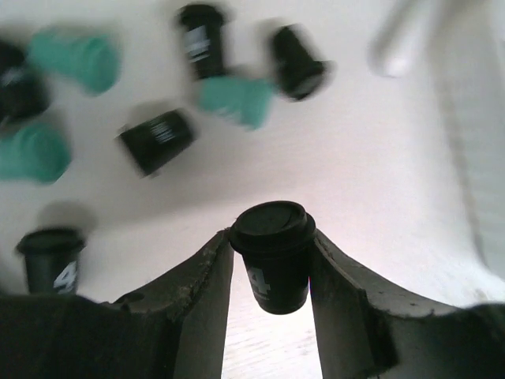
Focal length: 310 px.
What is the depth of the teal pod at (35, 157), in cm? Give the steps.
Real span ≈ 3.4 cm
Opposite edges: (35, 124), (35, 180)
Span in the image = 180 - 124 = 56 px
Depth = focal length * real span / span in the image = 310 * 3.4 / 56 = 18.8 cm
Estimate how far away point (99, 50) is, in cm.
18.3
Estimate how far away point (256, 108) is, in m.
0.196
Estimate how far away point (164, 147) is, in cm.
19.0
